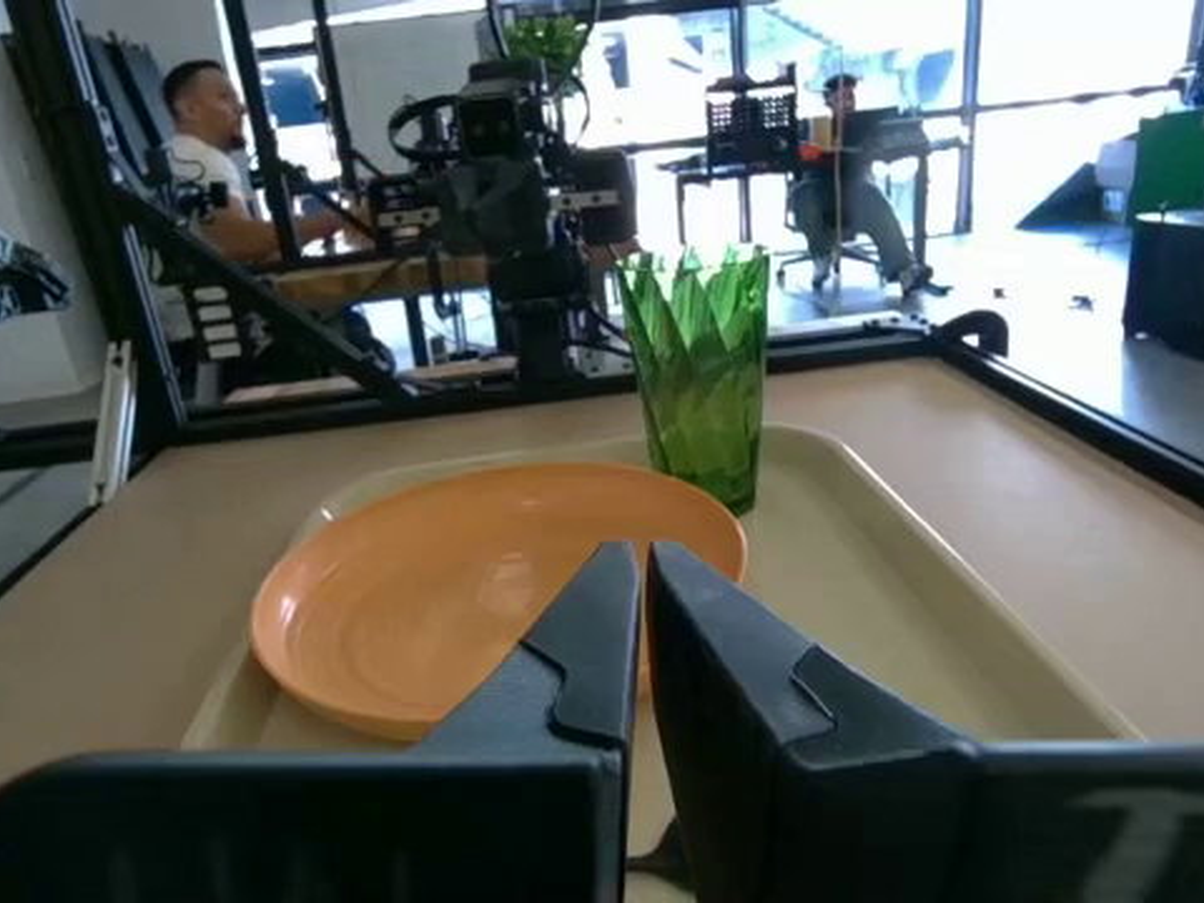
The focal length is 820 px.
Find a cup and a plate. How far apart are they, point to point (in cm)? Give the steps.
Cup: pixel (691, 299), depth ~ 46.1 cm
Plate: pixel (400, 603), depth ~ 45.2 cm
Difference in the image plane ~ 23.3 cm
Depth difference = 46.1 - 45.2 = 0.9 cm
Straight-line distance = sqrt(difference in the image plane**2 + depth difference**2) = sqrt(23.3**2 + 0.9**2) = 23.3 cm
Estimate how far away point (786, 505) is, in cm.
51.0
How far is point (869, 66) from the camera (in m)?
4.39
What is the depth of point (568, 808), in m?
0.04
